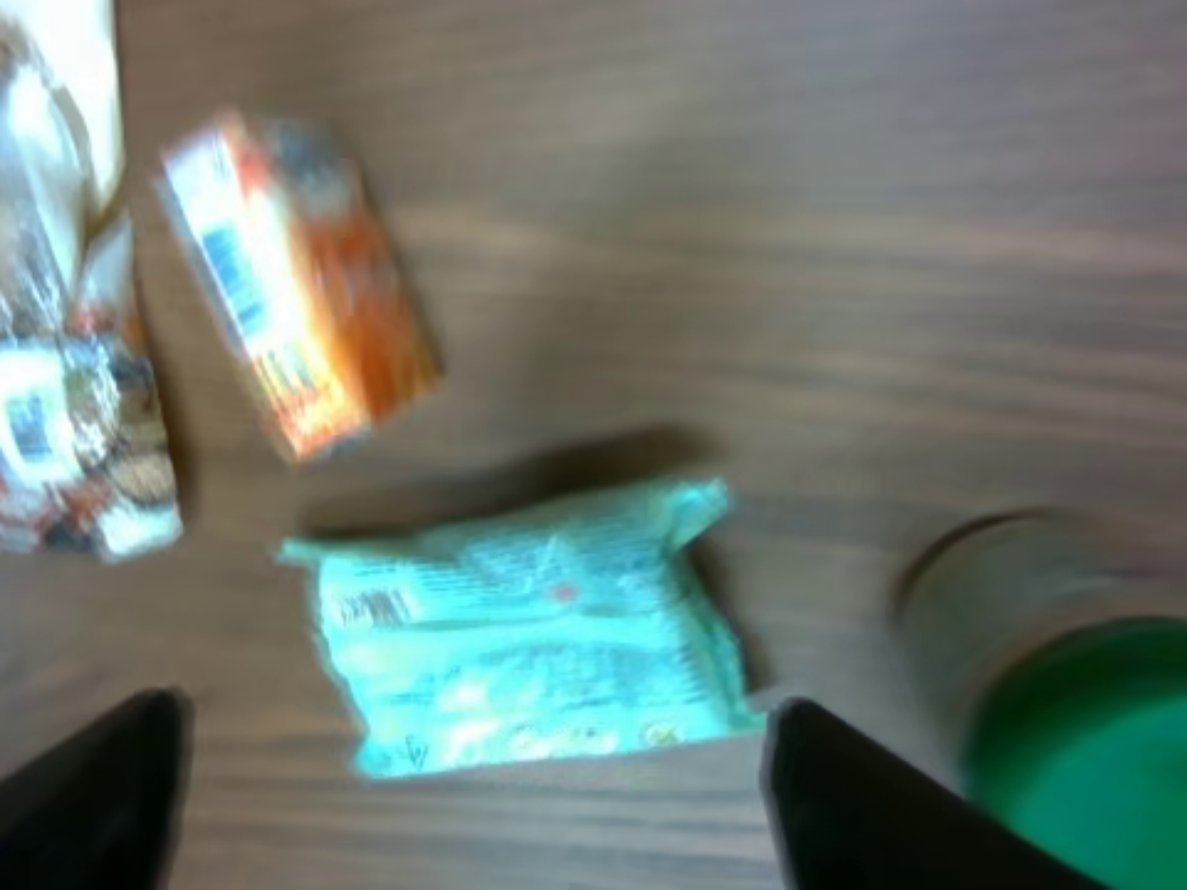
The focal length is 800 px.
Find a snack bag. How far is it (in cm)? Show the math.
Location: (278, 226)
Edge pixels: (225, 113), (370, 425)
Size in pixels = √((370 − 225)² + (425 − 113)²) = 344 px
True size ≈ 7.1 cm
Depth = focal length × true size ÷ size in pixels = 800 × 7.1 ÷ 344 = 16.5 cm
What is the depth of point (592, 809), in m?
0.242
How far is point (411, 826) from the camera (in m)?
0.263
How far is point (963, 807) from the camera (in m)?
0.066
